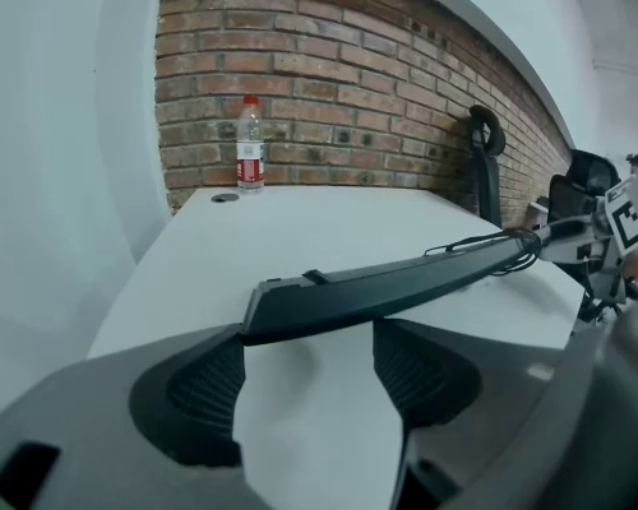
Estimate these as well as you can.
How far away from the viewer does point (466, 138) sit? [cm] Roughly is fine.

60 centimeters

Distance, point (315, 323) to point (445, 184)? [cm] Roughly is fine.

87 centimeters

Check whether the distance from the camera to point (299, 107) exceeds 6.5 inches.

yes

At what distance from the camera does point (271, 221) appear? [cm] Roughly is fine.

33 centimeters

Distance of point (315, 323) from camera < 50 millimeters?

no

